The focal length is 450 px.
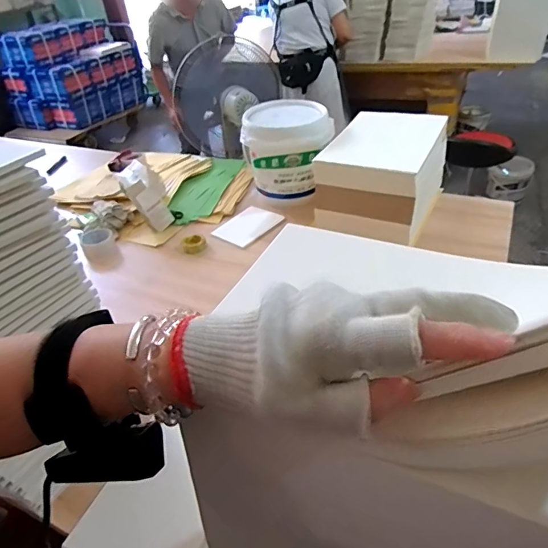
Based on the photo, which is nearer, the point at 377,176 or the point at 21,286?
the point at 21,286

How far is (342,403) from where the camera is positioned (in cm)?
20.3

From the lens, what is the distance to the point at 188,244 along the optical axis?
1248mm

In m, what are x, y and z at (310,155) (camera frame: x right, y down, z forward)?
(0.102, -0.336, 1.265)

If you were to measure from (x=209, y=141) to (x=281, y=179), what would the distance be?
60.28 inches

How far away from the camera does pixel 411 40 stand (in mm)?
2566

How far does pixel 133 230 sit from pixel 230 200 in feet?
1.036

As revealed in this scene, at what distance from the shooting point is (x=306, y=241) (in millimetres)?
401

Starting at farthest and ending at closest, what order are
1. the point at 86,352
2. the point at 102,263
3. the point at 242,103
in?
1. the point at 242,103
2. the point at 102,263
3. the point at 86,352

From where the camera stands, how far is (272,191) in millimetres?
1353

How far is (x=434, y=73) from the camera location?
2577 mm

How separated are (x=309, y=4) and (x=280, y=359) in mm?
2579

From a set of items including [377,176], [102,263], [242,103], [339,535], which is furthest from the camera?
[242,103]

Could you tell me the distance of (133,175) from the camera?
140.8 centimetres

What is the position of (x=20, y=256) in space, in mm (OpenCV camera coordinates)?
(-326, -23, 577)

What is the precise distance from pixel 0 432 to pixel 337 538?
22.9 cm

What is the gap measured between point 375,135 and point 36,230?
904 mm

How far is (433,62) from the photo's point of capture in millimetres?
2504

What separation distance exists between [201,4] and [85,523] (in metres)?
2.611

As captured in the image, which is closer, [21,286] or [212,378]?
[212,378]

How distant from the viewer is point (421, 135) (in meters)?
1.182

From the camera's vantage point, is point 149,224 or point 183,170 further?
point 183,170

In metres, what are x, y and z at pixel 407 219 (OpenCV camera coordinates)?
(0.333, -0.136, 1.116)
